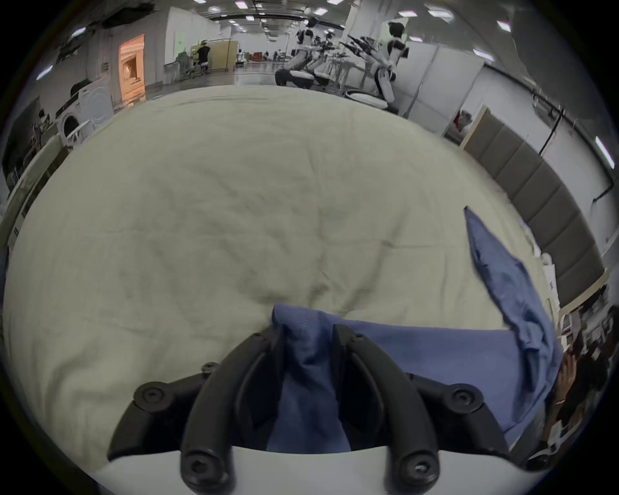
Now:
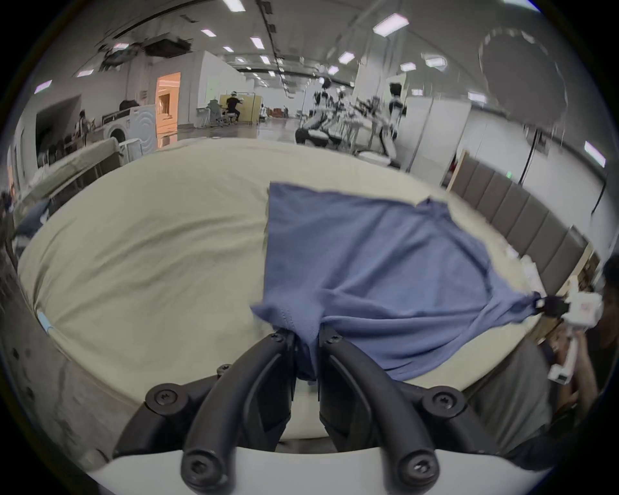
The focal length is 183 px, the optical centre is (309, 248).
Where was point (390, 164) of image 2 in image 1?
[387, 108]
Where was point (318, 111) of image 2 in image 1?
[301, 50]
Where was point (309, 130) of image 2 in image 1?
[292, 70]
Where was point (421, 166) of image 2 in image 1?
[422, 113]
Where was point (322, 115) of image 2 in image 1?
[306, 55]
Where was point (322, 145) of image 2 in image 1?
[306, 86]
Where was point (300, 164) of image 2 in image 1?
[254, 113]
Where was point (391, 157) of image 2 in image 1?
[388, 100]
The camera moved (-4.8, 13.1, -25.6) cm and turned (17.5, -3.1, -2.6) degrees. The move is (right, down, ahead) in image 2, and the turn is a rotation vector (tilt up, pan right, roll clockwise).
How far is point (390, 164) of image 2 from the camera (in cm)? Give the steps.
Same point in image 1: (387, 108)
Lens distortion: too large to triangulate
Depth ≈ 236.5 cm
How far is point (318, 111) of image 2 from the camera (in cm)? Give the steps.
Same point in image 1: (301, 50)
Lens distortion: too large to triangulate
Depth ≈ 306.0 cm
